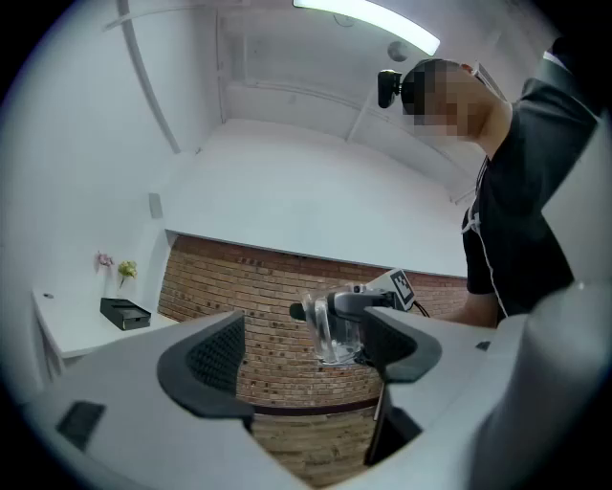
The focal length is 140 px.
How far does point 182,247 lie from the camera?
3.526ft

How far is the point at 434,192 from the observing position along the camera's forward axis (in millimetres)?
1787

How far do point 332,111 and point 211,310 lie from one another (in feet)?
7.892

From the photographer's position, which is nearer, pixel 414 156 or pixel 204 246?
pixel 204 246

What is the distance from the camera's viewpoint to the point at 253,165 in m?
1.285

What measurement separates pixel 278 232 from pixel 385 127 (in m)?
1.870

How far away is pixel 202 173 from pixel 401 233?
83.26 inches

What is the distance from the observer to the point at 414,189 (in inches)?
65.42

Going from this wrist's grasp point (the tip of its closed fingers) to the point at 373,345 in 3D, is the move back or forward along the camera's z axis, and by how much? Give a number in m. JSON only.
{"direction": "back", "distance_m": 0.042}

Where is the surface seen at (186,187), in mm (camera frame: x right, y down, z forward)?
(-1128, -543, 1093)

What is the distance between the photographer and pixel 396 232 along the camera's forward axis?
135.3cm

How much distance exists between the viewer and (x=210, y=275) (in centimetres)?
106.3

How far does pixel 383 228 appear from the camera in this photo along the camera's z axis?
133.6cm

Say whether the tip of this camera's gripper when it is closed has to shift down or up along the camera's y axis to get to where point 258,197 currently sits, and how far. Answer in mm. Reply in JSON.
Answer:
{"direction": "up", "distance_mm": 458}

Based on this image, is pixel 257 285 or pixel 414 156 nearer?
pixel 257 285

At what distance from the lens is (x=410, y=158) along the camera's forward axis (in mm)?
1706

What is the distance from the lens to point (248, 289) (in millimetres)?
1089

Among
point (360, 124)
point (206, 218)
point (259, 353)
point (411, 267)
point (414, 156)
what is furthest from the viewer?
point (414, 156)

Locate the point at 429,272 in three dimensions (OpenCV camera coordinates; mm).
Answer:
(1377, 312, 1303)

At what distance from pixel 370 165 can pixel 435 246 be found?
1.305 meters

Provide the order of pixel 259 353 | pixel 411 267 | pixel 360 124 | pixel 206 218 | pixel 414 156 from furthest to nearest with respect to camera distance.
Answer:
1. pixel 414 156
2. pixel 360 124
3. pixel 411 267
4. pixel 206 218
5. pixel 259 353

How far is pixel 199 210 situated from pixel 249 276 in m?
0.715

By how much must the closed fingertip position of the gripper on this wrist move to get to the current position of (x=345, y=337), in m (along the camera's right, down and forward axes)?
(0.039, 0.056, 0.040)

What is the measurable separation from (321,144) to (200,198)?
1.476 metres

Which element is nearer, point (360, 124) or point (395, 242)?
point (395, 242)

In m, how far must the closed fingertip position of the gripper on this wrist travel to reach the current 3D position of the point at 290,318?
1.112

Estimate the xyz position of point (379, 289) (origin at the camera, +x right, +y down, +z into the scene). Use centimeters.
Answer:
(10.6, 6.6, 19.2)
